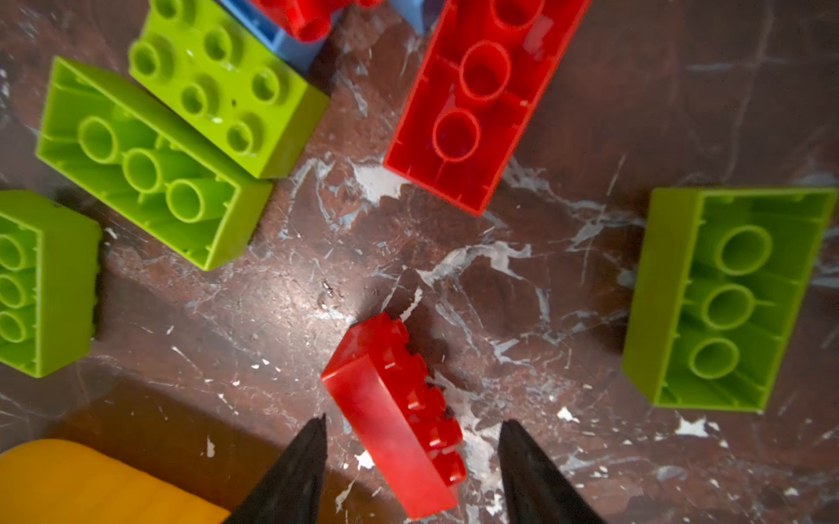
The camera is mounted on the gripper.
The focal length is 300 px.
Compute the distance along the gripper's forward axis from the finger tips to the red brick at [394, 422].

0.5 cm.

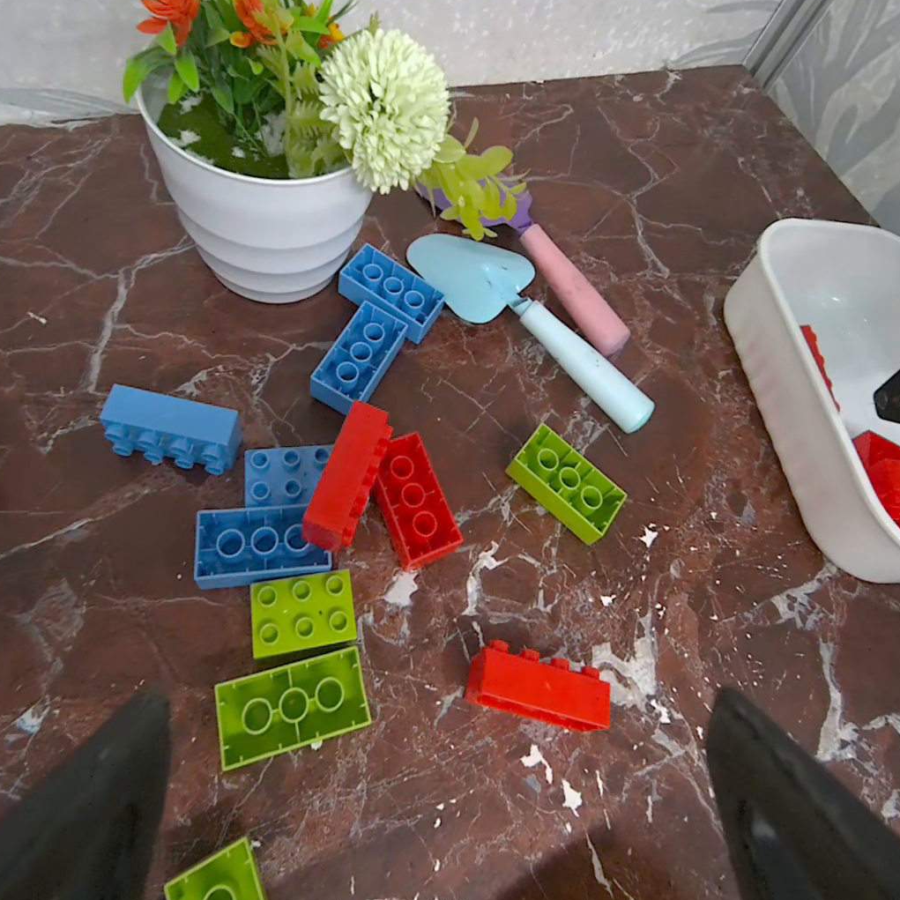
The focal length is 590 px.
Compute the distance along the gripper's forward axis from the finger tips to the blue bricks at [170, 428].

20.0 cm.

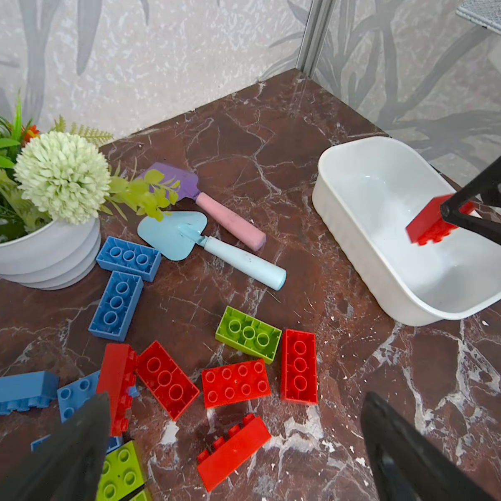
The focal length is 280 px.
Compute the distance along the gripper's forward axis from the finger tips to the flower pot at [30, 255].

15.0 cm.

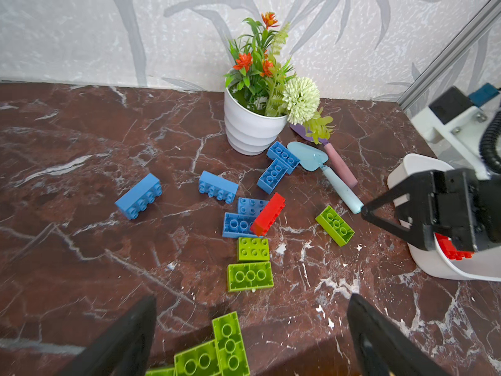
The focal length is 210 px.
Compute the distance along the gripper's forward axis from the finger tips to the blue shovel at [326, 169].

34.1 cm.

